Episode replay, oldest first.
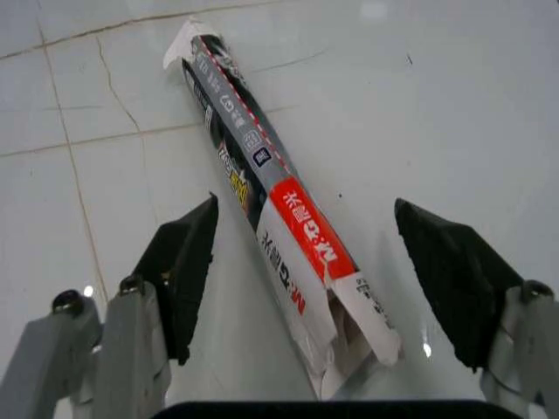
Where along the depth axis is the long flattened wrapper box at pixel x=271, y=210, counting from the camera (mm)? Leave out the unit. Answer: 116
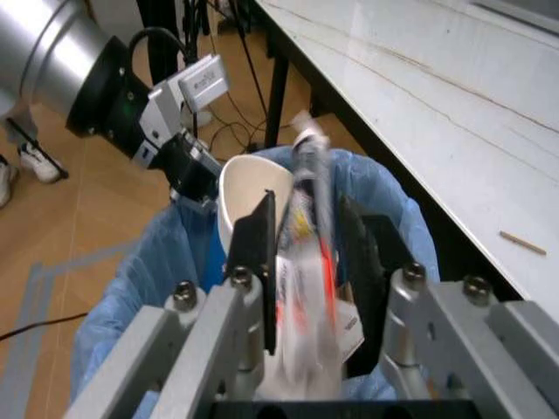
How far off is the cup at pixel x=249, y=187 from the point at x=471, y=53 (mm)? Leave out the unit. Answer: 539
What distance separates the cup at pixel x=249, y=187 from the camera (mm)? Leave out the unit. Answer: 232
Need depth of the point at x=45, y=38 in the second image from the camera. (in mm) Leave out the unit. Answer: 198
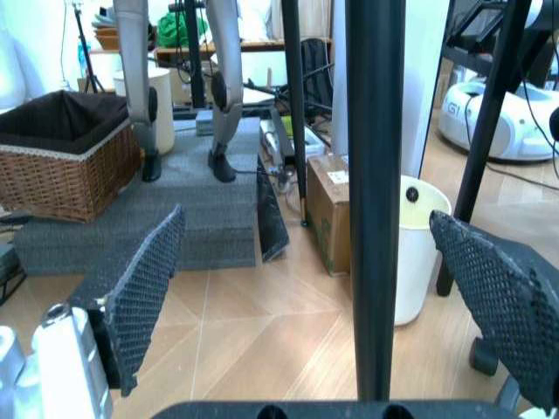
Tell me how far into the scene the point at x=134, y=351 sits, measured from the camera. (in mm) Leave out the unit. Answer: 83
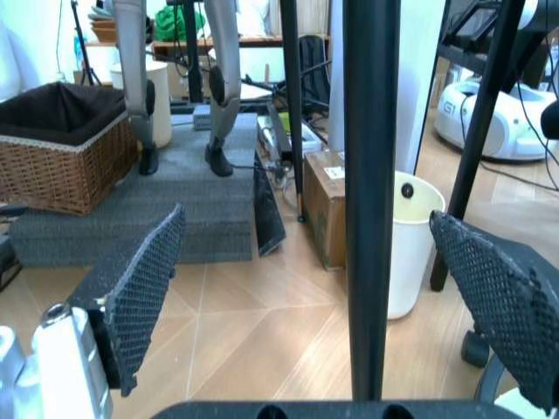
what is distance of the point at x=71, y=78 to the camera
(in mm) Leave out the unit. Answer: 2274
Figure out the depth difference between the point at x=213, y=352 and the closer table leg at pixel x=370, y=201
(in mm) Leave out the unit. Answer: 424
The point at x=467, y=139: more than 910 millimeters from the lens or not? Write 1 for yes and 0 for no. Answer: 0
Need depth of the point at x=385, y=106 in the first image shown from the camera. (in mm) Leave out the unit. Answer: 177
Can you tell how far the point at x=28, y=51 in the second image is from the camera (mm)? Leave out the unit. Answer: 195
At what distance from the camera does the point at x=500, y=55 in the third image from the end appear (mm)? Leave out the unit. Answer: 532
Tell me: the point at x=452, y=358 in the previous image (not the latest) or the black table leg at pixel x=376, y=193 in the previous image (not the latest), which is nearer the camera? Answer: black table leg at pixel x=376, y=193 in the previous image (not the latest)
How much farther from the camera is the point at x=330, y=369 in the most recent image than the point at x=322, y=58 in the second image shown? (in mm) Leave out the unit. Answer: 141
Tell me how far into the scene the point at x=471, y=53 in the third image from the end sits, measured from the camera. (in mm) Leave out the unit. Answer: 536
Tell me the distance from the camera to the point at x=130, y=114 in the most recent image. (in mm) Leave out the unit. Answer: 922
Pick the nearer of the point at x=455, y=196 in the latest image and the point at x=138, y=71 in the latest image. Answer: point at x=455, y=196 in the latest image
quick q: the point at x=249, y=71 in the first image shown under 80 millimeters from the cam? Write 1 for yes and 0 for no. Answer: 0
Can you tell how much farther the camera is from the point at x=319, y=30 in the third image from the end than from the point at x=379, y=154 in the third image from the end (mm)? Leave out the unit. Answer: 239
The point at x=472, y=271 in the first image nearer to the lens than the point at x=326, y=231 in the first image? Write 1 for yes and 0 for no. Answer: 1
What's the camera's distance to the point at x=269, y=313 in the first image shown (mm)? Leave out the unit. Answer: 125
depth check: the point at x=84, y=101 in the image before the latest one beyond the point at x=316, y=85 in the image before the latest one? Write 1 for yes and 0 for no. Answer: 0
